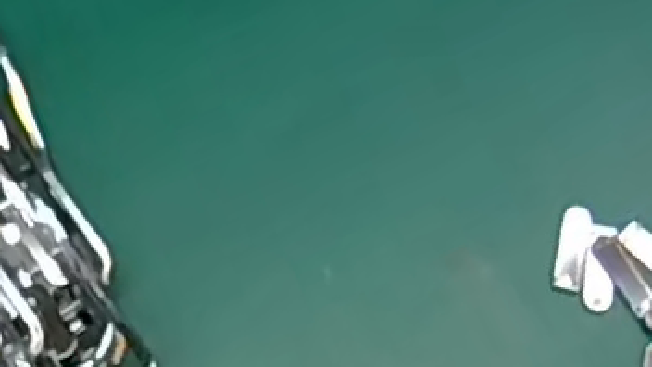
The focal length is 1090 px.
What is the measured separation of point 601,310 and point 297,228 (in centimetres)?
9.7

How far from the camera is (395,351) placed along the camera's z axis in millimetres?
324

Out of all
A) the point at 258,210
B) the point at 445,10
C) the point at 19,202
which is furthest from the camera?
the point at 445,10

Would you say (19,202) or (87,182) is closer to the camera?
(19,202)

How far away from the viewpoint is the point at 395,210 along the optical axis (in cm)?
34.7

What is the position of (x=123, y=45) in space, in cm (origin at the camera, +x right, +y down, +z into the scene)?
(-6.8, -4.6, 36.7)

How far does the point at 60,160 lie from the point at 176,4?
69 millimetres

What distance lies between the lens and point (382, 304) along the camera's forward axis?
1.087 ft

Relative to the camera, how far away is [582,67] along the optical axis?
0.37 meters

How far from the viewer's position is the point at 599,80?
370mm

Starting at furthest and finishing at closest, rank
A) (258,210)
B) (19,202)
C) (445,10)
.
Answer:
(445,10) → (258,210) → (19,202)

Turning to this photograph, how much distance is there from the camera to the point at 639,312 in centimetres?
33.4

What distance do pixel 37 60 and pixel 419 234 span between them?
13.9 centimetres

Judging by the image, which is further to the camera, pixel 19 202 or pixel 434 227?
pixel 434 227

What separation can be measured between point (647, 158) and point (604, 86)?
2.9 cm

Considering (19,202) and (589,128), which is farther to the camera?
(589,128)

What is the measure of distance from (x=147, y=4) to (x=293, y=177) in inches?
3.19

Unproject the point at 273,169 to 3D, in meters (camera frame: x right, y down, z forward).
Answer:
(-0.017, -0.004, 0.349)

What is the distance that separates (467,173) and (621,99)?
59 millimetres

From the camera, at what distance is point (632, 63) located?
372 mm

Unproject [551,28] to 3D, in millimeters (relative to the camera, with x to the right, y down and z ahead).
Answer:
(77, -53, 377)

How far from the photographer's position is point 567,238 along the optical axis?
1.127 ft

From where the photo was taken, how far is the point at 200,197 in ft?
1.13
